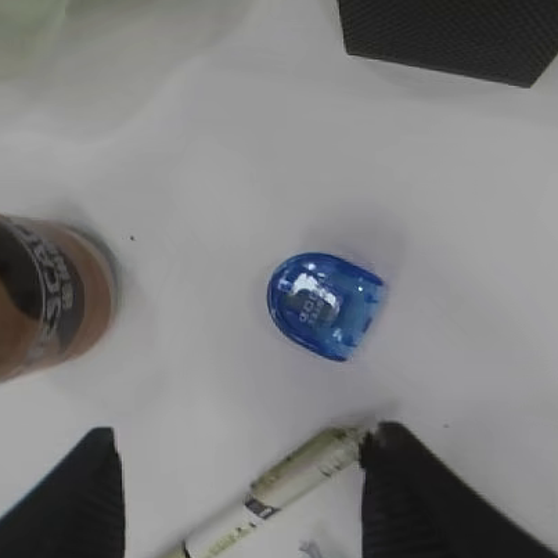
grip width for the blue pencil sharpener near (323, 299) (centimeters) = 4.1
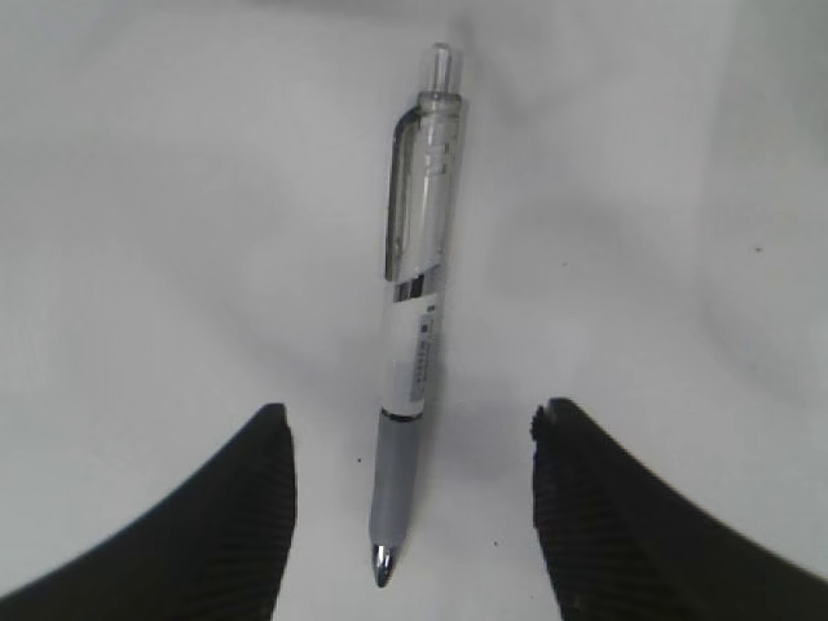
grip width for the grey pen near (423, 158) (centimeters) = 1.5
